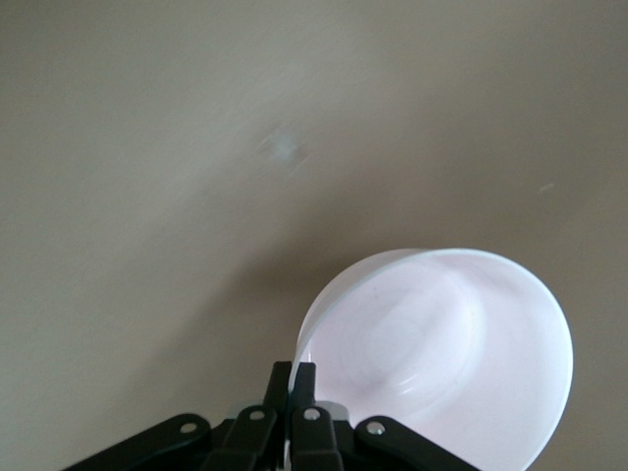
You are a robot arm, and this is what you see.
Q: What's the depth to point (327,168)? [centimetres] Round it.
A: Approximately 27 cm
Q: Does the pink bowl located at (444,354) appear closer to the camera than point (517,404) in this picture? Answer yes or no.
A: No
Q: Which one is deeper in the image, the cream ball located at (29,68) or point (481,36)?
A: The camera can't see the cream ball from here.
